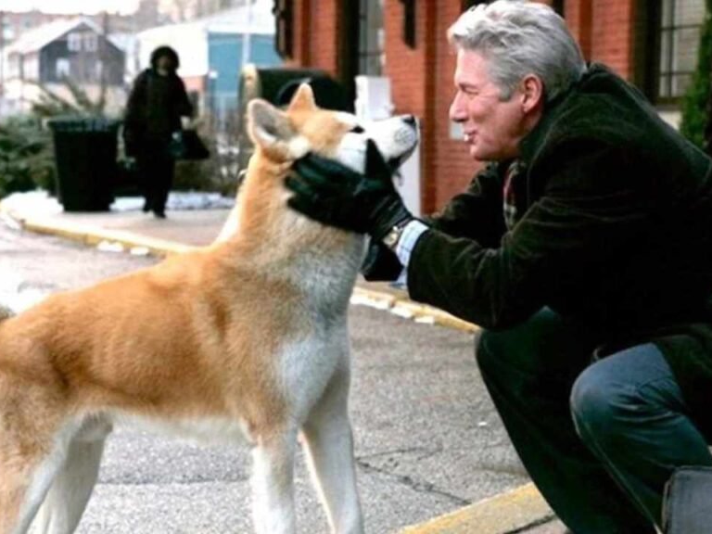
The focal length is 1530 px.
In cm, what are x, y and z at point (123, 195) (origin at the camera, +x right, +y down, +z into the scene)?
(-304, -94, 2010)

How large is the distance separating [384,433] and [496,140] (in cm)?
286

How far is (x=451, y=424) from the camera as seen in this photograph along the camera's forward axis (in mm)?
6804

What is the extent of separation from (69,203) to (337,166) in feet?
50.5

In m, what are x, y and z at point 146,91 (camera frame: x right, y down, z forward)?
(-2.37, -1.99, 17.38)

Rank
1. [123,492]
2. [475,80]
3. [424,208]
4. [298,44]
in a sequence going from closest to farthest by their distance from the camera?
[475,80] < [123,492] < [424,208] < [298,44]

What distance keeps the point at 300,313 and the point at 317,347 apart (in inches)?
4.1

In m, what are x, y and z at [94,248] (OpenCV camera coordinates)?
(-2.62, -0.18, 15.32)

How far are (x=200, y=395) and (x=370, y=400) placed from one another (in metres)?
3.19

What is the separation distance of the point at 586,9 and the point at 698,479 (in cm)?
1037

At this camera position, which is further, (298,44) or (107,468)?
(298,44)

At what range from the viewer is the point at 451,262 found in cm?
388

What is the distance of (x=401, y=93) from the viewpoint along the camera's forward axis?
1604 cm

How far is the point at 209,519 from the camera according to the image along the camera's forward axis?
5.23m

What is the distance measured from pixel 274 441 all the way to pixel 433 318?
5901mm

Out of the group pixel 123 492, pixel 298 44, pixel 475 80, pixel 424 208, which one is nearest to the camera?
pixel 475 80

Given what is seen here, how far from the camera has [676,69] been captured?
42.1 feet

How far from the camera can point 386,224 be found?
12.9 feet

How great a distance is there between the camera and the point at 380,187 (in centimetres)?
396

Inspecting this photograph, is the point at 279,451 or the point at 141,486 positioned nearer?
the point at 279,451

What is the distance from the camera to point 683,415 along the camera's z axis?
3.82m

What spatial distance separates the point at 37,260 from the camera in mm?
14062

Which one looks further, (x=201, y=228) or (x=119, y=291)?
(x=201, y=228)
